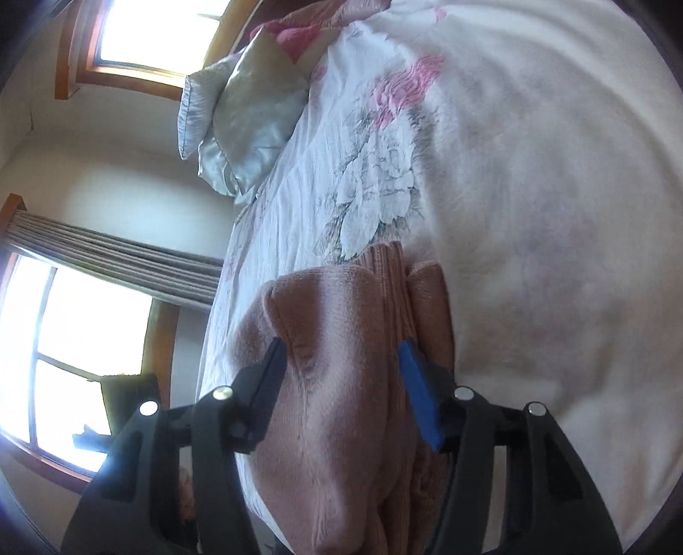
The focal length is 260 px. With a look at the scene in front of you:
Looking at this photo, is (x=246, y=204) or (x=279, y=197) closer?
(x=279, y=197)

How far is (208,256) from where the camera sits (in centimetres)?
161.9

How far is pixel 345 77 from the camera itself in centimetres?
46.0

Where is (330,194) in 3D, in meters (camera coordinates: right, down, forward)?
(-0.017, -0.110, 0.331)

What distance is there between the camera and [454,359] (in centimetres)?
14.1

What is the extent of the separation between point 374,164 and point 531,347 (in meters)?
0.23

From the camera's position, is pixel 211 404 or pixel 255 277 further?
pixel 255 277

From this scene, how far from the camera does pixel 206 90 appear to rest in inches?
26.24

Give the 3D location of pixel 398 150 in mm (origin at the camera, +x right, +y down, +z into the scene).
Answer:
(52, -121, 223)

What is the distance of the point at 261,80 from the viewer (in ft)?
2.00

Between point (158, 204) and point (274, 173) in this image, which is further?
point (158, 204)

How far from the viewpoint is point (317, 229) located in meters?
0.34

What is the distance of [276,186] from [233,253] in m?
0.44

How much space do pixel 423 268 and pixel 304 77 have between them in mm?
799

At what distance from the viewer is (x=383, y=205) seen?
23.0 centimetres

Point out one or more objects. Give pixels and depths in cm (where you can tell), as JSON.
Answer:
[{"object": "pink knitted garment", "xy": [342, 384]}, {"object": "white bed cover", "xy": [534, 192], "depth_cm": 11.1}, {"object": "pale satin pillow", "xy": [243, 107], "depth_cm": 68.0}]

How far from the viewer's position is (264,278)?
504 mm

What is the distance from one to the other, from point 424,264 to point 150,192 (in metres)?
2.21
